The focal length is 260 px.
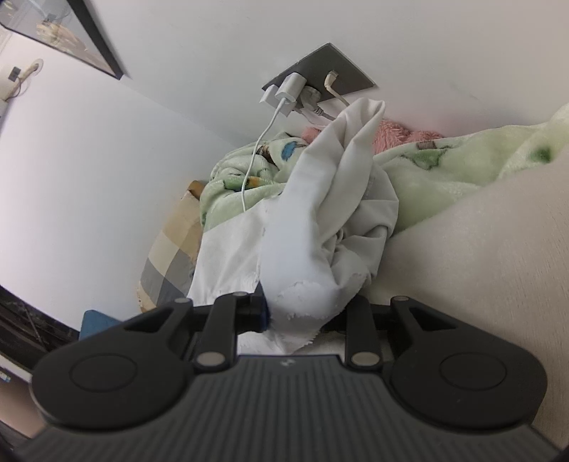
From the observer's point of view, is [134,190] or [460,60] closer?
[460,60]

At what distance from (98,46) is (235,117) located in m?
0.56

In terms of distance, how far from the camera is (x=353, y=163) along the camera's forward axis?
0.347 feet

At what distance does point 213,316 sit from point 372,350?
0.164 ft

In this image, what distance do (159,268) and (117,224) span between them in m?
0.39

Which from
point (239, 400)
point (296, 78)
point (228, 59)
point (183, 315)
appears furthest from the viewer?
point (228, 59)

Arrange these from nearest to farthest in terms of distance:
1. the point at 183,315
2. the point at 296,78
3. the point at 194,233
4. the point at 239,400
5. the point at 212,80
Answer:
the point at 239,400 → the point at 183,315 → the point at 296,78 → the point at 212,80 → the point at 194,233

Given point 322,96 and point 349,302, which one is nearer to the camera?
point 349,302

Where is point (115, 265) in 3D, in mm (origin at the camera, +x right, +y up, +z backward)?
(-1018, -265, -1300)

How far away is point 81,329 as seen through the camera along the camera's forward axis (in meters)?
1.22

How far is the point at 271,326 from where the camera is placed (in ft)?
0.33

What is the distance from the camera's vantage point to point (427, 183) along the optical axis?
0.15 metres

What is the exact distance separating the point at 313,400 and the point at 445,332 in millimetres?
43

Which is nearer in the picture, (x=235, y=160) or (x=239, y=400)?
(x=239, y=400)

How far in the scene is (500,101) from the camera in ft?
0.59

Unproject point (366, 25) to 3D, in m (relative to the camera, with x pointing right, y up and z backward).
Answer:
(0.080, 0.201, -0.209)

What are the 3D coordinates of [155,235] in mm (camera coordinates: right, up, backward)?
(-750, -81, -1352)

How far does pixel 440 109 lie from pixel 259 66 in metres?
0.31

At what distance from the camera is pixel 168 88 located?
83.8 centimetres

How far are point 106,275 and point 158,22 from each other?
4.729 ft

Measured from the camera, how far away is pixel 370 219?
112mm

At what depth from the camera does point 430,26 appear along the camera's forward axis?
6.42 inches

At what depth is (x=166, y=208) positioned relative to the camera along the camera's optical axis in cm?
134.9
